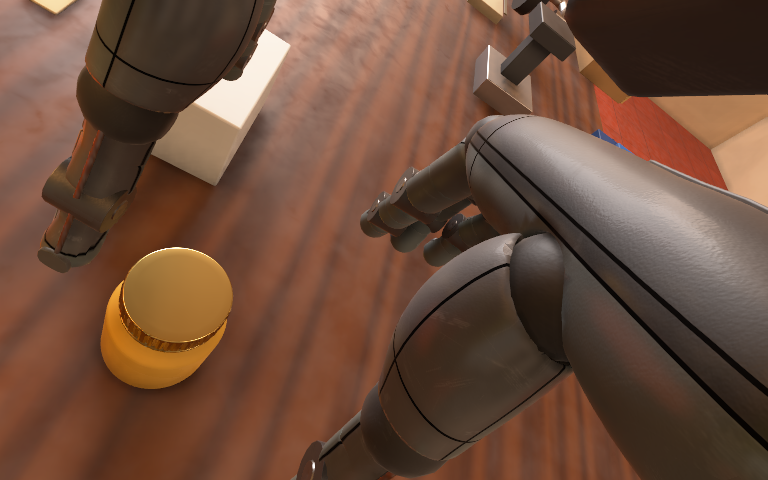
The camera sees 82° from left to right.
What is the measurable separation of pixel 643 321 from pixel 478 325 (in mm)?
31

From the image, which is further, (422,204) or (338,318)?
(338,318)

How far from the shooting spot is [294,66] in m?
0.532

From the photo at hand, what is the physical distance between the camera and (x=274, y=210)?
1.376 feet

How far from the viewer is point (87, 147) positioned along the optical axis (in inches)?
5.42

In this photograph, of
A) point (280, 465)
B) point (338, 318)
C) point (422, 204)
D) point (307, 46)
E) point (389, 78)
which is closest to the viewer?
point (422, 204)

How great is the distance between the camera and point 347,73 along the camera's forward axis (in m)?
0.581

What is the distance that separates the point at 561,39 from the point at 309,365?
59.8 cm

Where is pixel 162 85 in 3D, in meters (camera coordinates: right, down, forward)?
(-0.060, -0.042, 0.122)

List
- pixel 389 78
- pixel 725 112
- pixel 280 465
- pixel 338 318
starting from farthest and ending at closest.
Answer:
pixel 725 112
pixel 389 78
pixel 338 318
pixel 280 465

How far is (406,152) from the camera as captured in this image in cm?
56.8

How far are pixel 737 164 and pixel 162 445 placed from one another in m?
5.298

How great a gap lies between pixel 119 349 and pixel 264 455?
0.129 meters

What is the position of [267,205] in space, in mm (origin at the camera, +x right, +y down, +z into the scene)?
(-109, -32, 418)

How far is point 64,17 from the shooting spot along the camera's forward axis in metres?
0.399

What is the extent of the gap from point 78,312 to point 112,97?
23.5 cm

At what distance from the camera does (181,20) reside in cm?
11.0

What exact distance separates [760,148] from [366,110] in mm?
4978

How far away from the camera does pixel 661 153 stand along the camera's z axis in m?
3.639

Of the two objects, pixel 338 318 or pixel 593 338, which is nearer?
pixel 593 338

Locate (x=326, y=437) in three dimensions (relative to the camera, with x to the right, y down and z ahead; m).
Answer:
(-0.044, 0.153, 0.345)

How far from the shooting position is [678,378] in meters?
0.058
